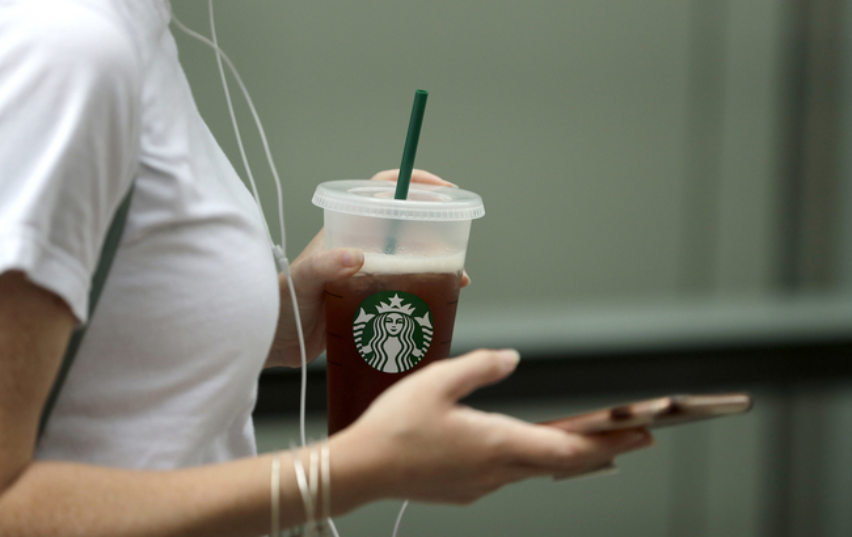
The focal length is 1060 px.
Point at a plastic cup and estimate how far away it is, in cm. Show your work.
Location: (389, 286)
Endpoints: (348, 425), (416, 184)
Apparent span = sqrt((416 - 348)^2 + (425 - 184)^2) = 250 px
Physical span: about 15.2 cm
Distance = focal length * physical span / apparent span = 1060 * 15.2 / 250 = 64.4 cm
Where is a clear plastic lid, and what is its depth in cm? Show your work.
Location: (399, 207)
Endpoints: (313, 194), (484, 207)
Apparent span = sqrt((484 - 313)^2 + (207 - 194)^2) = 171 px
Physical span: about 10.3 cm
Distance = focal length * physical span / apparent span = 1060 * 10.3 / 171 = 63.8 cm
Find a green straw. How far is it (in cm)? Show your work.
Location: (410, 144)
Endpoints: (400, 198), (422, 89)
Apparent span = sqrt((422 - 400)^2 + (198 - 89)^2) = 111 px
Physical span: about 6.7 cm
Distance = focal length * physical span / apparent span = 1060 * 6.7 / 111 = 64.0 cm
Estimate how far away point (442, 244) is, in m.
0.65
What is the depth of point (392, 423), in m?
0.51
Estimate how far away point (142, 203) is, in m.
0.51
